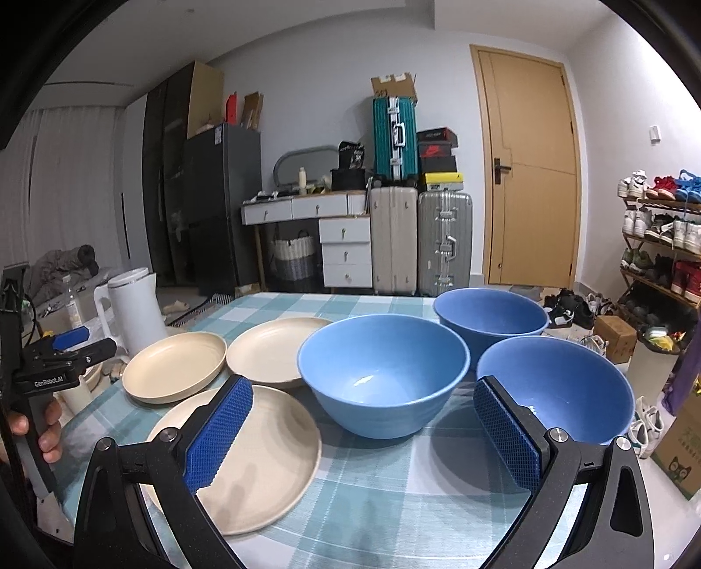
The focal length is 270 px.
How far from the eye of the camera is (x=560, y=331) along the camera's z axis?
1358 millimetres

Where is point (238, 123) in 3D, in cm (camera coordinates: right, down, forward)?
(-134.3, -188.5, 216.7)

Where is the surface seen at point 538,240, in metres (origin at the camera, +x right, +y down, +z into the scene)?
(1.650, -0.559, 2.099)

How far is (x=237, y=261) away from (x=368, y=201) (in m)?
1.257

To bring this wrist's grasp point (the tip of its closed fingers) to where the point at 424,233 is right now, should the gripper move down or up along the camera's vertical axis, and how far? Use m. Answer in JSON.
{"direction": "up", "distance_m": 0.498}

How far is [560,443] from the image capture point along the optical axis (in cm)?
5.5

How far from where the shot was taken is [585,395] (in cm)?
20.9

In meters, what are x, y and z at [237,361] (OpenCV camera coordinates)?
(-0.196, 0.096, 0.375)

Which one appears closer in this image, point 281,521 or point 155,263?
point 281,521

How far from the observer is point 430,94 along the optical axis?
186.0 centimetres

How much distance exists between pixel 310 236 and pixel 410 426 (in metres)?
2.051

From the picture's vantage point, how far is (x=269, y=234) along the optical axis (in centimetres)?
227.6

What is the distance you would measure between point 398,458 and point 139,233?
373.3 centimetres

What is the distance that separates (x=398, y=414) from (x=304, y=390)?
0.170 meters

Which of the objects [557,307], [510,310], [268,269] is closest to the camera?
[510,310]

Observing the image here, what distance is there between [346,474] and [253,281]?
2406 mm

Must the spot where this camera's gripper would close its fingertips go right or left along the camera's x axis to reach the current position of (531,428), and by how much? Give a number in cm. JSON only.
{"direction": "right", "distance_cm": 5.2}

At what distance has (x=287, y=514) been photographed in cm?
17.4

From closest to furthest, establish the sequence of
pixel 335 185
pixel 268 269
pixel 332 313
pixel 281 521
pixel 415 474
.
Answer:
pixel 281 521 → pixel 415 474 → pixel 332 313 → pixel 335 185 → pixel 268 269

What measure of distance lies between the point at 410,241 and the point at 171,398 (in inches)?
69.57

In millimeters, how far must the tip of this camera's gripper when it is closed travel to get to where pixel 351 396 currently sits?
211

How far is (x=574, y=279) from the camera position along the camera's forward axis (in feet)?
6.968

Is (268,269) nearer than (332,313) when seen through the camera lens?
No

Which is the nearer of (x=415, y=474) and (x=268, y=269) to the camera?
(x=415, y=474)

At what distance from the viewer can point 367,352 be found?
1.185ft

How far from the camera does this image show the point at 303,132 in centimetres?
218.8

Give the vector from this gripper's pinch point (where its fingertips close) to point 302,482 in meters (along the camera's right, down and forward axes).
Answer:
(-0.054, 0.122, 0.060)
